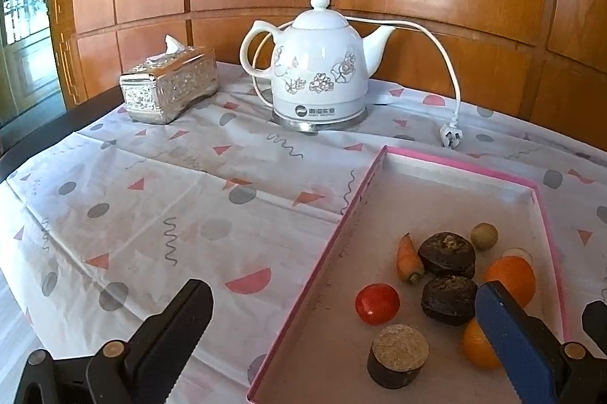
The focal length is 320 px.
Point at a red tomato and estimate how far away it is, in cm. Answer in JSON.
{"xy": [375, 302], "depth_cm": 19.5}
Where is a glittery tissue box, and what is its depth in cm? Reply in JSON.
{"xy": [159, 89], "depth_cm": 43.3}
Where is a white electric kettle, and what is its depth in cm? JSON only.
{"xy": [321, 68], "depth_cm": 39.5}
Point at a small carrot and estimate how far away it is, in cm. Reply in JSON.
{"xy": [410, 267], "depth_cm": 22.5}
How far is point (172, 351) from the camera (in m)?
0.071
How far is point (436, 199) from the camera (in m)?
0.321
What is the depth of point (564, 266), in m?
0.252
